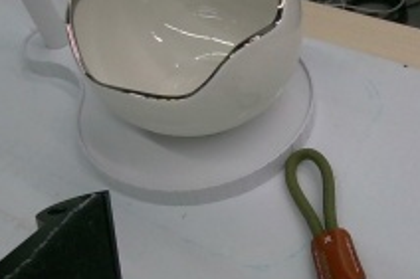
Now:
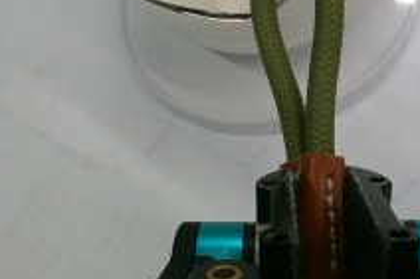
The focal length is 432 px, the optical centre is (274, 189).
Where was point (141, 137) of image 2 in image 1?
hidden
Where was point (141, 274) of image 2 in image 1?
out of view
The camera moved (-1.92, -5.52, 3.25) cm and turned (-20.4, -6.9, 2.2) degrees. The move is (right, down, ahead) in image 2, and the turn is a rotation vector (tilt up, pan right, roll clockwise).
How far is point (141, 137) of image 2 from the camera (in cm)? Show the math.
Match in image 1: hidden, so can't triangulate
Estimated depth ≈ 24.1 cm
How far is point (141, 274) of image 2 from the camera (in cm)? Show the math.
Match in image 1: out of view, so can't triangulate
Estimated depth ≈ 21.9 cm
